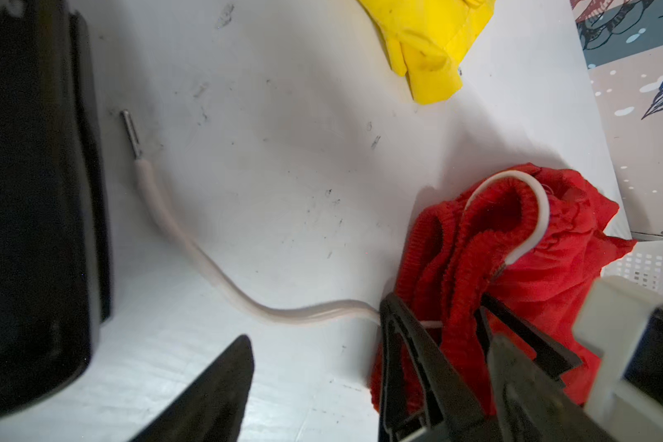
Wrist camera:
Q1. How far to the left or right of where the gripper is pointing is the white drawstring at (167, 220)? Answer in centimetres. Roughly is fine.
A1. left by 8 centimetres

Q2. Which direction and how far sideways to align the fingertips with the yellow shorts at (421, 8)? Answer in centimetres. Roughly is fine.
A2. right by 3 centimetres

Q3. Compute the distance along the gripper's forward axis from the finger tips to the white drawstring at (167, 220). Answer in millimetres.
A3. about 37 millimetres

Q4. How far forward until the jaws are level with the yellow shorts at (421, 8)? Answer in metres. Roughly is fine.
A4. about 0.13 metres

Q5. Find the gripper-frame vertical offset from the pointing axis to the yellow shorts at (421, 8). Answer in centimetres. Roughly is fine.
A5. up by 10 centimetres

